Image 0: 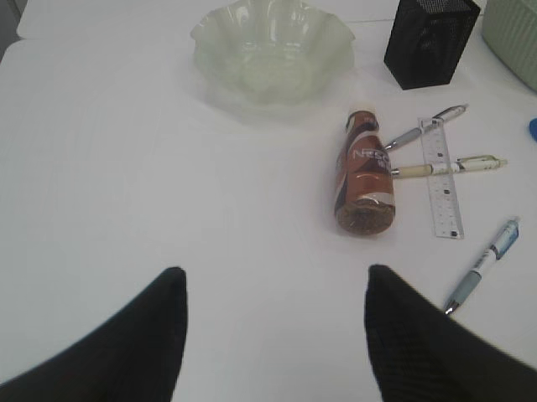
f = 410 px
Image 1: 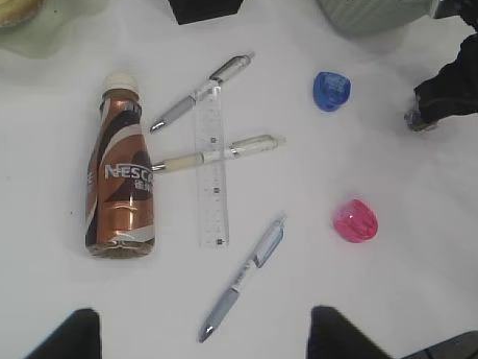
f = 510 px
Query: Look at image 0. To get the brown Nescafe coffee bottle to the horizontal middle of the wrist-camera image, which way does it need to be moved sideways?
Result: left
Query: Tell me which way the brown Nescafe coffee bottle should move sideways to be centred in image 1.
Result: right
